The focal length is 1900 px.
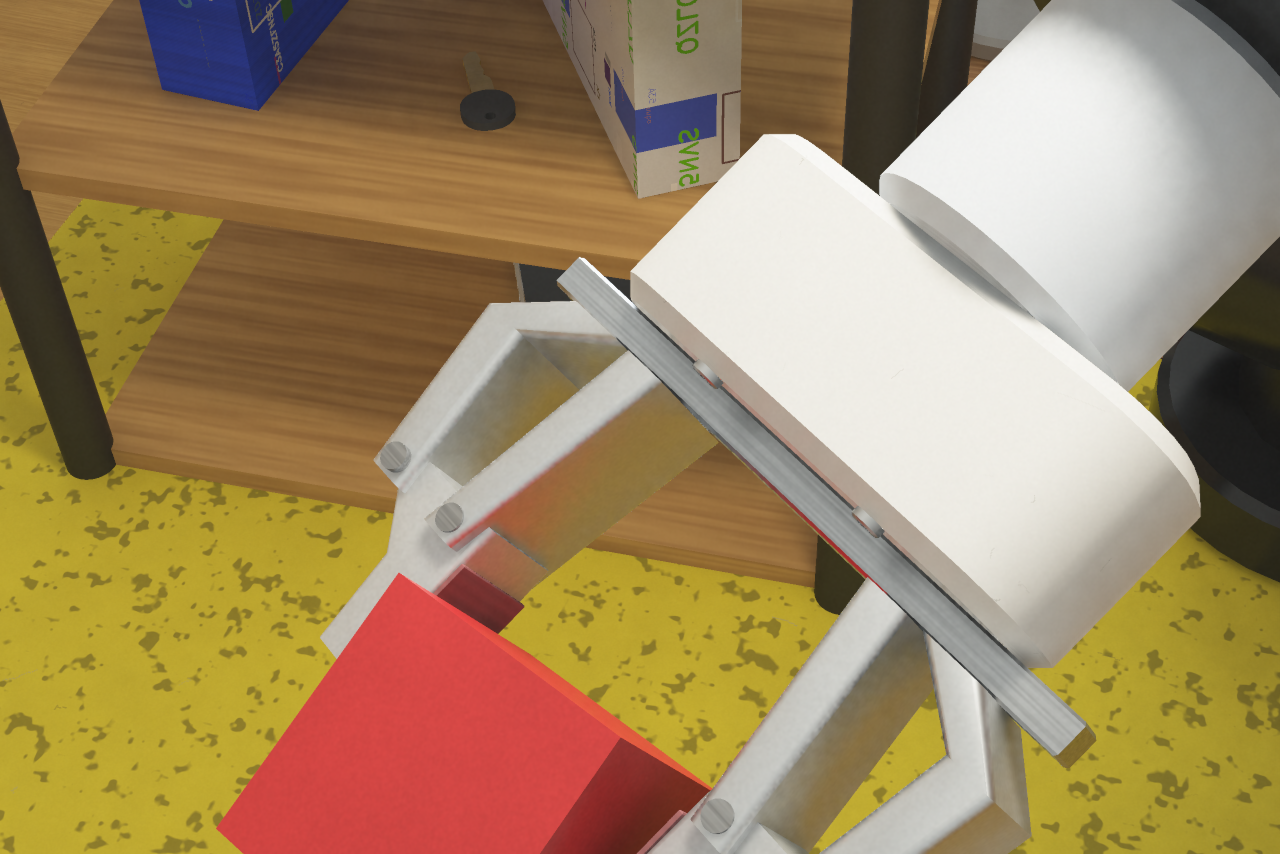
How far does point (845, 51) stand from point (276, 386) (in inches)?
10.59

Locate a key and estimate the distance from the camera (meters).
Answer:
(484, 99), 0.668 meters

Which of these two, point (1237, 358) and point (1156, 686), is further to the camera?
point (1237, 358)

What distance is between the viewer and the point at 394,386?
77.7 cm

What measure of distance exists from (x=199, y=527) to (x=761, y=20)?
290 millimetres

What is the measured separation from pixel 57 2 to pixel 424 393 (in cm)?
218.8

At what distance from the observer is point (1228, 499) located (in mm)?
695

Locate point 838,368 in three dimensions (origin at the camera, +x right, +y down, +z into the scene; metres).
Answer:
(0.027, -0.008, 0.259)

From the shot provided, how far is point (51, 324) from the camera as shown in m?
0.699

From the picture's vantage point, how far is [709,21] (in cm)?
59.0

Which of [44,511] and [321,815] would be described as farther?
[44,511]

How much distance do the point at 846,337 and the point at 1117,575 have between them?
0.048 m

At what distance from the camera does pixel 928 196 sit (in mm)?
258

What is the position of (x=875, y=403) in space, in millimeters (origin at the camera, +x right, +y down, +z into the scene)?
(32, -3, 255)

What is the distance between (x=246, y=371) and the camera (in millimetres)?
785

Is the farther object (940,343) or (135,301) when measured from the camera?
(135,301)

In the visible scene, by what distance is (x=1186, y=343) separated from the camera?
2.446 feet

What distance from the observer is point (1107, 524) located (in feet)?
0.796
